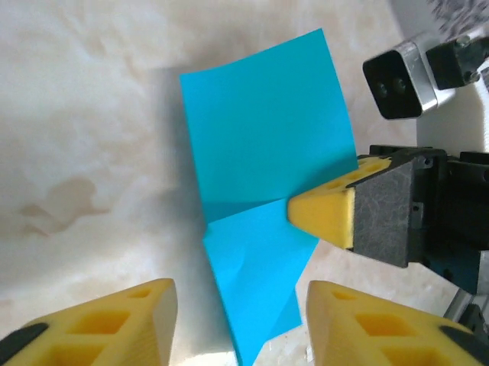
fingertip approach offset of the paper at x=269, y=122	11.1 cm
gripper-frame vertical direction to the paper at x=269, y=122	up
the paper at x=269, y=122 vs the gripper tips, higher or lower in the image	higher
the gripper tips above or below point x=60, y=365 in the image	above
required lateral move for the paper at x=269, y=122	right
